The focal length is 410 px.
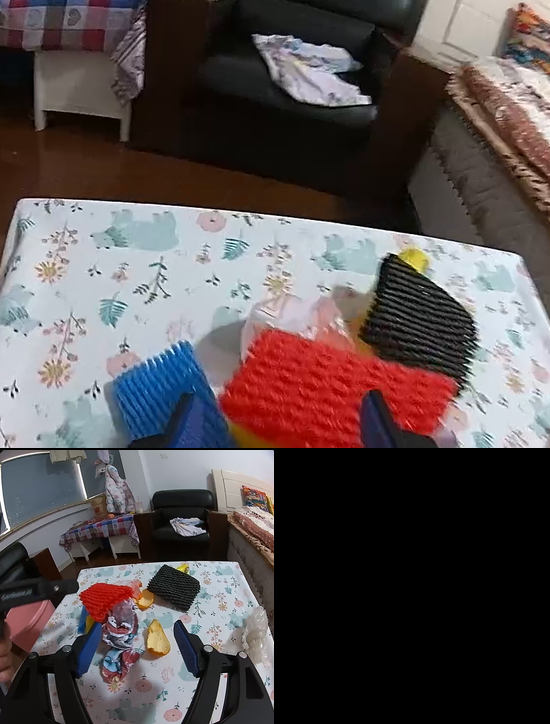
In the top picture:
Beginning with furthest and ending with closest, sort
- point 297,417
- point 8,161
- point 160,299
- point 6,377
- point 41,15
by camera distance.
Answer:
point 8,161 > point 41,15 > point 160,299 > point 6,377 > point 297,417

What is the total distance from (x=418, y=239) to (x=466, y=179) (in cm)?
71.6

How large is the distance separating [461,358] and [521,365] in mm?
94

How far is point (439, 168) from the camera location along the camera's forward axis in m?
1.16

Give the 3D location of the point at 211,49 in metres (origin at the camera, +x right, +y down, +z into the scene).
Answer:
(-0.197, -0.554, 1.214)

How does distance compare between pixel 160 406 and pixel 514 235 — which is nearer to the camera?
pixel 160 406

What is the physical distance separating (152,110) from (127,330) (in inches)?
44.07

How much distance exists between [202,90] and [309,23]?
1.915 ft

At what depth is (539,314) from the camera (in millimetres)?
370

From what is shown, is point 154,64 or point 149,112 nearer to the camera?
point 154,64

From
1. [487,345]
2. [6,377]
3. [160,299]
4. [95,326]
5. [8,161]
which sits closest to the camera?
[6,377]

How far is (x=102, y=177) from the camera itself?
1209 millimetres

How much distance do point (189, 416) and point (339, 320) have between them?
0.17 meters

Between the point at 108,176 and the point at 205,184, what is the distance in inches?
12.24

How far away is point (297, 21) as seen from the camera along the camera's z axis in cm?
146.0

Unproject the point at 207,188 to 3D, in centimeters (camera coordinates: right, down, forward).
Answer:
(-20.7, -11.4, 126.7)

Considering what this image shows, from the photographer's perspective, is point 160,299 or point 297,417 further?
point 160,299

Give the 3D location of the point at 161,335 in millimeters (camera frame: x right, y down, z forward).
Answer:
(-74, 71, 257)

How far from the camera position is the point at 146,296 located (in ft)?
0.91

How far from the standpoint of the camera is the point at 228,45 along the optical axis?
130.2cm

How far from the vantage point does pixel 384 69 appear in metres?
1.19

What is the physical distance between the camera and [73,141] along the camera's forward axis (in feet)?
4.39

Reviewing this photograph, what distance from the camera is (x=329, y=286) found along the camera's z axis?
33.0 centimetres
